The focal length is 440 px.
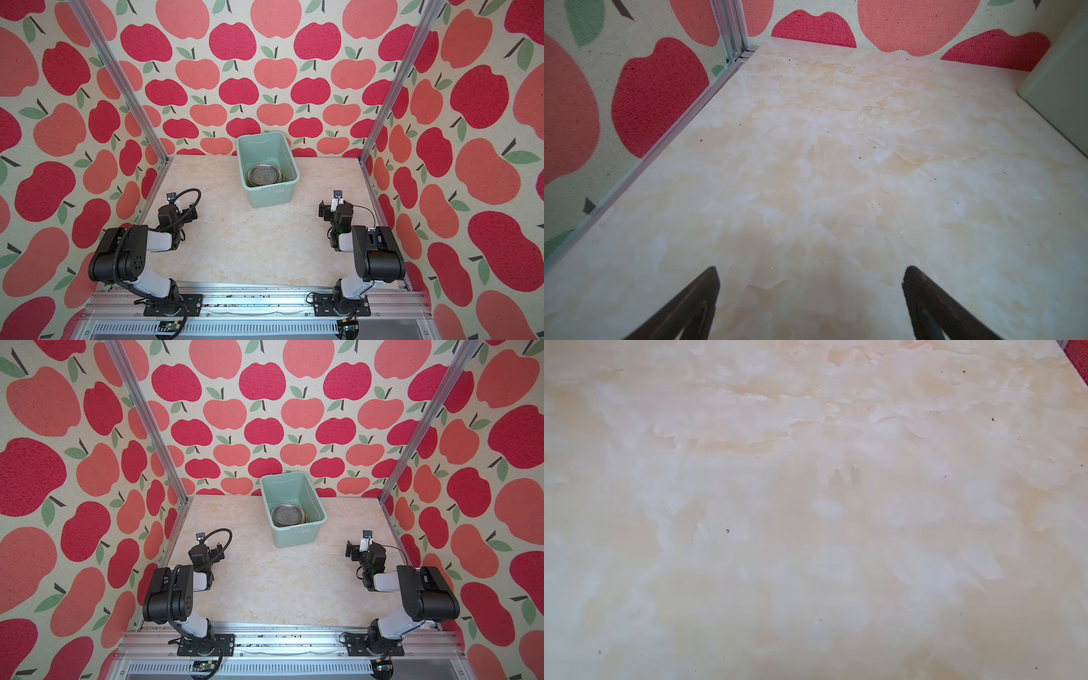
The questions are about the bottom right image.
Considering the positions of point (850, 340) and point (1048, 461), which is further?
point (850, 340)

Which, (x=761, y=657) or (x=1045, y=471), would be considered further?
(x=1045, y=471)

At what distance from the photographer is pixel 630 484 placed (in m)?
0.23

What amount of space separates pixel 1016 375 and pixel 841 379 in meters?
0.14

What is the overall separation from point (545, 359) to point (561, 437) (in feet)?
0.25

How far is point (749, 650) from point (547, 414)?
17.8 cm

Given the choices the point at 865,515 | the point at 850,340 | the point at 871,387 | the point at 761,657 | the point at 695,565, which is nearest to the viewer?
the point at 761,657

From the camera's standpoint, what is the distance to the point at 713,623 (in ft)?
0.61

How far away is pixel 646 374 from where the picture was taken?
0.28 m

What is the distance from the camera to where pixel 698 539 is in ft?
0.69

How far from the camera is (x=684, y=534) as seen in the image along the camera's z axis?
8.34 inches

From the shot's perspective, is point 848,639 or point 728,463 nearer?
point 848,639

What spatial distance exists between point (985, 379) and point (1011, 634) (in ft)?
0.62

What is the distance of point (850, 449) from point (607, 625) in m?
0.15

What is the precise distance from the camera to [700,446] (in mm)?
248

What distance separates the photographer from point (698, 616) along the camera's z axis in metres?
0.19

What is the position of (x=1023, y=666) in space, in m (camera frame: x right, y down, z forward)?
(0.088, 0.061, 0.188)

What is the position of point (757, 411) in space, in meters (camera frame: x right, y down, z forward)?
(-0.036, -0.058, 0.271)

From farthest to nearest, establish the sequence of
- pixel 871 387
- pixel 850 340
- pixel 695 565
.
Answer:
pixel 850 340
pixel 871 387
pixel 695 565

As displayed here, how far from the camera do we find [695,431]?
256 millimetres

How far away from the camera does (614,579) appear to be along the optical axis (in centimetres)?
19.5

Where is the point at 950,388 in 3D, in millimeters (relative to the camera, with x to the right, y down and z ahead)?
(96, -81, 304)
